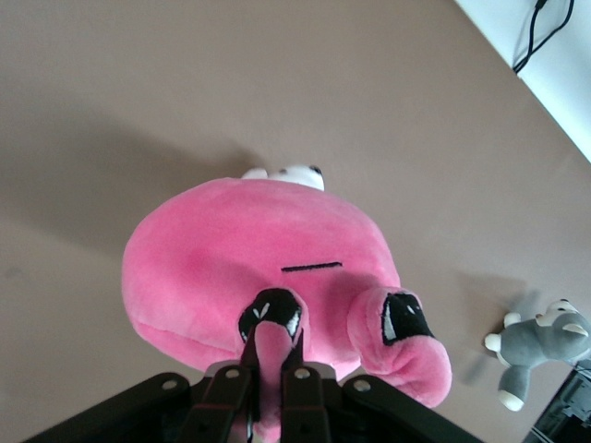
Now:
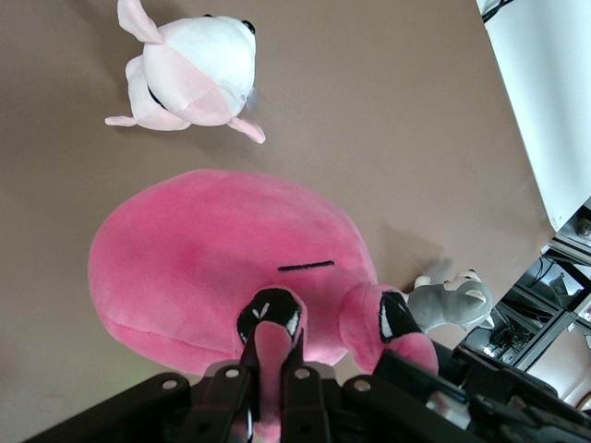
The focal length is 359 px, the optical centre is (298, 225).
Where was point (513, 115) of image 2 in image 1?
[570, 140]
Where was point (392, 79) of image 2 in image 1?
[439, 148]
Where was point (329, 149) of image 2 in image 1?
[393, 222]
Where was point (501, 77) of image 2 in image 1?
[547, 111]
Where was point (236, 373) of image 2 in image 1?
on the gripper
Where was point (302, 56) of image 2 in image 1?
[355, 155]
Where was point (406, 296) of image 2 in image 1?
[498, 337]
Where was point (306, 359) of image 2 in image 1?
moved
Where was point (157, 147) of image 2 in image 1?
hidden
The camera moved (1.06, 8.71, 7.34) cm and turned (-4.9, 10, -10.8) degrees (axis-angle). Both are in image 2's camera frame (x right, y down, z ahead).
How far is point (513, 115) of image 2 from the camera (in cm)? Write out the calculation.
In image 1: (570, 140)
Lens distortion: small
Corrected for the turn = (570, 140) rotated by (4.9, -10, 10.8) degrees = (498, 161)
Parallax in y = 161 - 115 = 46 px
Pixels from centre = 161 - 225 = -64 px
Depth = (focal length * move down - pixels from centre * move ahead) / parallax = (359 * 8.71 - (-64) * 7.34) / 46 = (3126.89 - (-469.76)) / 46 = 3596.65 / 46 = 78.2 cm
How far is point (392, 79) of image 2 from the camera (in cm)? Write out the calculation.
In image 1: (439, 148)
Lens distortion: small
Corrected for the turn = (439, 148) rotated by (4.9, -10, 10.8) degrees = (387, 142)
Parallax in y = 142 - 79 = 63 px
Pixels from centre = 142 - 225 = -83 px
Depth = (focal length * move down - pixels from centre * move ahead) / parallax = (359 * 8.71 - (-83) * 7.34) / 63 = (3126.89 - (-609.22)) / 63 = 3736.11 / 63 = 59.3 cm
